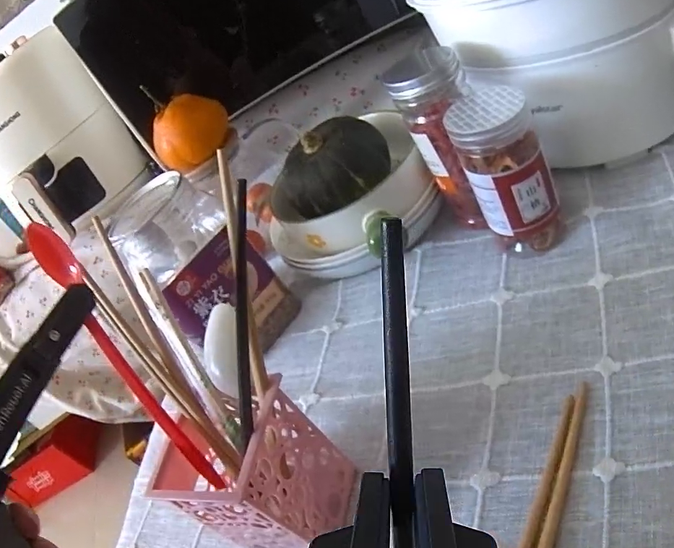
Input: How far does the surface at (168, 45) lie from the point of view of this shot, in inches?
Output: About 22.1 inches.
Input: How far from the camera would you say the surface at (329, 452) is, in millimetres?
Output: About 316 millimetres.
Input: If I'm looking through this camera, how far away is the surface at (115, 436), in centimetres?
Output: About 108.5 centimetres.
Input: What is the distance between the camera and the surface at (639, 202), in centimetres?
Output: About 36.5 centimetres.
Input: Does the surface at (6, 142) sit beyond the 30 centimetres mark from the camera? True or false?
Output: True.
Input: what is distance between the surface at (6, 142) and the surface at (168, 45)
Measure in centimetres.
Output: About 27.9 centimetres.
